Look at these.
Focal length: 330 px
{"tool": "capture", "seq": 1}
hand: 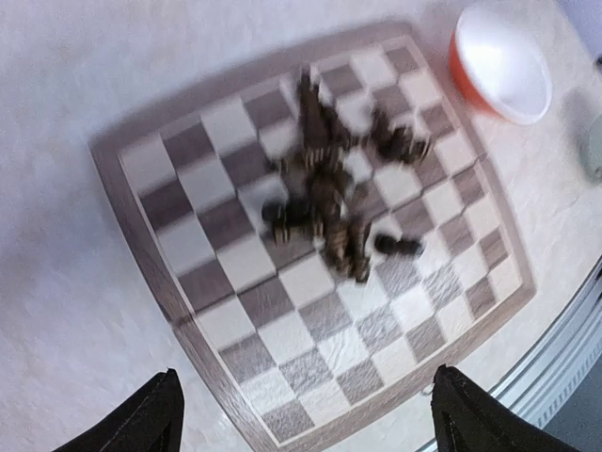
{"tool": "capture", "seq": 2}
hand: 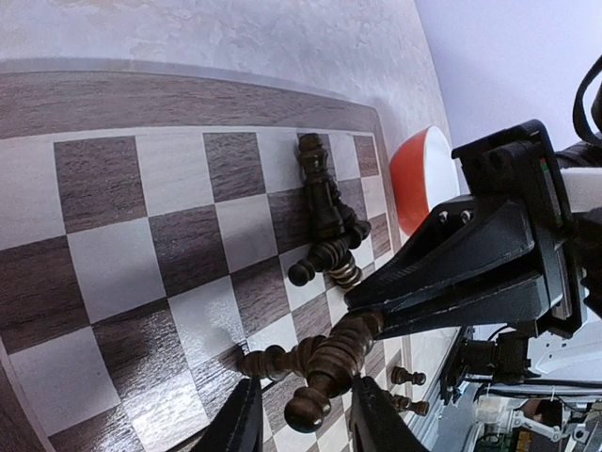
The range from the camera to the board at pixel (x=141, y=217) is 10.7 cm.
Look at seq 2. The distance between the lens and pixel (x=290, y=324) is 16.1 cm.
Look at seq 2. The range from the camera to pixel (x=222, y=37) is 16.9 cm.
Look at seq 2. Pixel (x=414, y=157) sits 25.7 cm from the camera.
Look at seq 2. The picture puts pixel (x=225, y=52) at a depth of 17.0 cm.
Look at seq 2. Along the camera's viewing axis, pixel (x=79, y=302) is 8.7 cm out.
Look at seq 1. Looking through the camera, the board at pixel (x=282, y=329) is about 21.8 cm away.
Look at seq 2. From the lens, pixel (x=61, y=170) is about 8.5 cm away.
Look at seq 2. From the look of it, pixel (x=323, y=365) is 9.4 cm from the camera.
